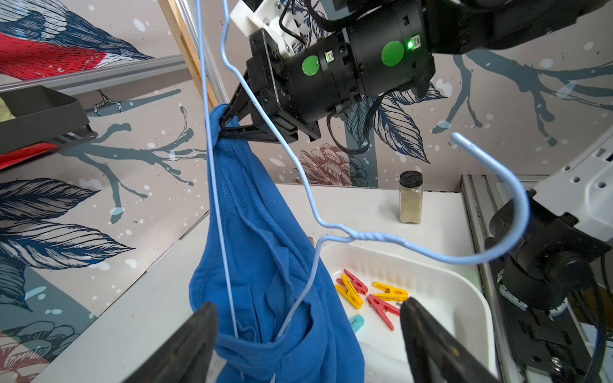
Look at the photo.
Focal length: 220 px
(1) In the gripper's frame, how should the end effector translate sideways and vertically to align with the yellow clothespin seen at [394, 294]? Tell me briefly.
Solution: Move 5.7 inches to the right and 8.5 inches down.
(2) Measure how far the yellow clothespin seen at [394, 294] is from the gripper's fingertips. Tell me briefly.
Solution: Approximately 12.4 inches.
